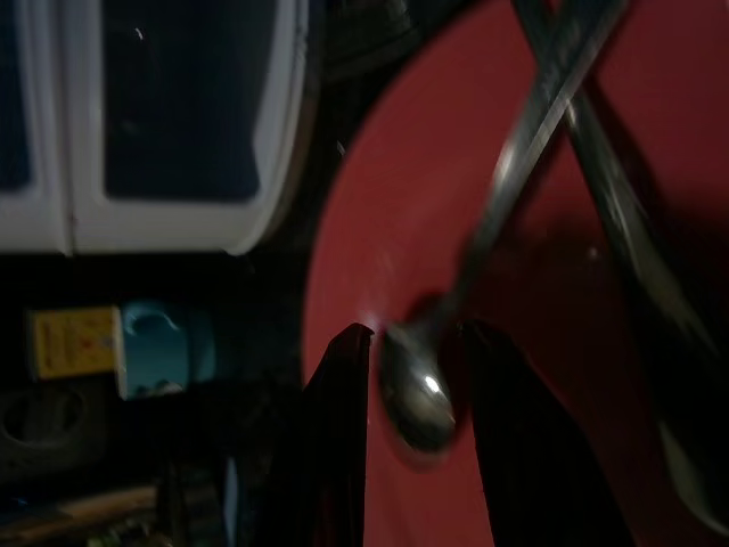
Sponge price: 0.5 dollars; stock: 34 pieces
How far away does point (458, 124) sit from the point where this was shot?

13 cm

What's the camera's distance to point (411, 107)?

15 cm

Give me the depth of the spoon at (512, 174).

11 cm

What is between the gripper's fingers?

The bowl end of a metal spoon

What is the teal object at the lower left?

A mug with a handle

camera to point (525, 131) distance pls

11 cm

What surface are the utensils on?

They are on a smooth, red, rounded surface in a dimly lit, cluttered area.

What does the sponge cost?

The sponge costs 0.5 dollars.

